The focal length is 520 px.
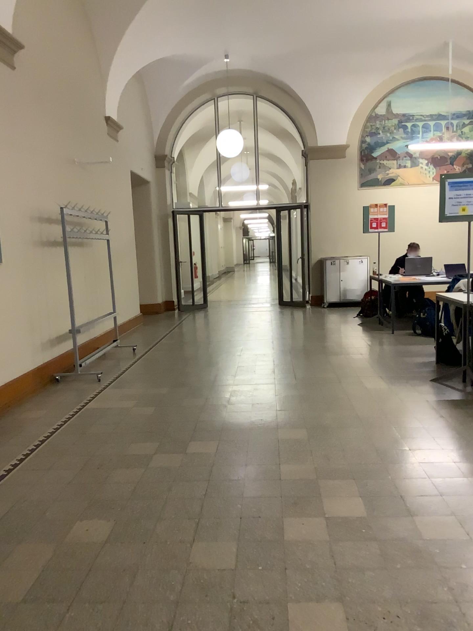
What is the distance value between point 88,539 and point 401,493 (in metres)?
1.54

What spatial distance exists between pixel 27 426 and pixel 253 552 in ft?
7.90

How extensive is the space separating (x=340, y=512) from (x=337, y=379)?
2.39 meters

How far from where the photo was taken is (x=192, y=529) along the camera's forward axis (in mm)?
2396

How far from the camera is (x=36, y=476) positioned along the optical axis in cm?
305

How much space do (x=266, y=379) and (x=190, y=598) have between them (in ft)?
10.0

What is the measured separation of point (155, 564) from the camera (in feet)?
7.04

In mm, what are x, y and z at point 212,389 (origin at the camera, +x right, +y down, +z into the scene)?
(-211, 725, 4688)

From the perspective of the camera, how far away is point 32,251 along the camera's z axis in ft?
16.3

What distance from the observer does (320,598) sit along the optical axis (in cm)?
190

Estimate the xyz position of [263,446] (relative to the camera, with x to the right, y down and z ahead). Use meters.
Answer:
(0.18, 0.89, 3.37)

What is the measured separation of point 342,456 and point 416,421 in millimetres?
821

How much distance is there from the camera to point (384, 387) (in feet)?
14.9

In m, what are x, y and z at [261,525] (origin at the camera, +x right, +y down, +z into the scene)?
(0.12, 1.00, 2.41)

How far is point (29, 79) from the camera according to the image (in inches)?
196

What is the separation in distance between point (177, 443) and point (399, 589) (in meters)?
1.83

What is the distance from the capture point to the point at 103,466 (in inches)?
124

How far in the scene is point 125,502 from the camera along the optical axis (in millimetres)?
2678
